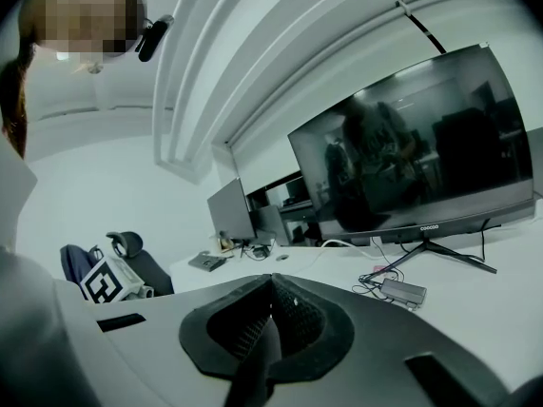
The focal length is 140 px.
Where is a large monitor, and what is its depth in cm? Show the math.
Position in the image: (229, 210)
Opposite edges: (223, 188), (237, 239)
Size in pixels = sqrt((237 - 223)^2 + (239 - 188)^2) = 53 px
Actual size ≈ 35.3 cm
Depth = focal length * actual size / size in pixels = 140 * 35.3 / 53 = 93.2 cm
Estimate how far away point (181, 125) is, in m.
1.171
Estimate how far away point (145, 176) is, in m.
1.507
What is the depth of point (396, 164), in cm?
25.1
